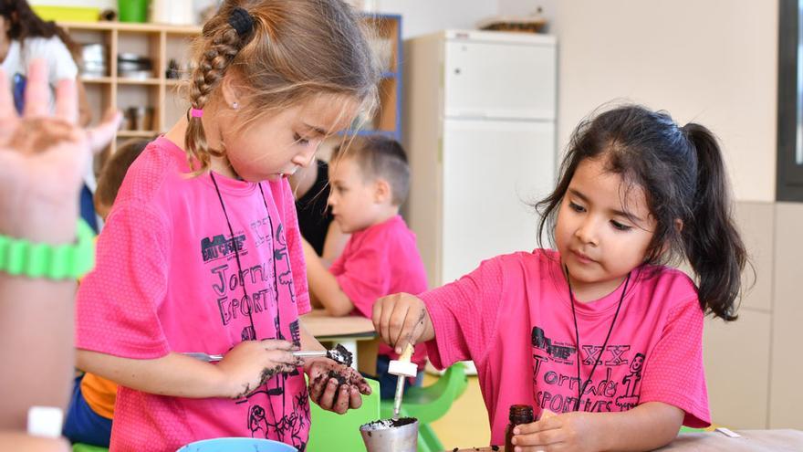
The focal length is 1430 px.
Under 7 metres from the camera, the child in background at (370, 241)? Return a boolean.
True
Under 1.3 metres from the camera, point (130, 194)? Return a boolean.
False
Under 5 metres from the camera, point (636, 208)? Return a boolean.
True
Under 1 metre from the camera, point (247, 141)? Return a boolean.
False
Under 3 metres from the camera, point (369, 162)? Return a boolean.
False
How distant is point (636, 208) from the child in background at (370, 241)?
Measured point to point, the child in background at (370, 241) and point (636, 208) are 1298 millimetres apart.
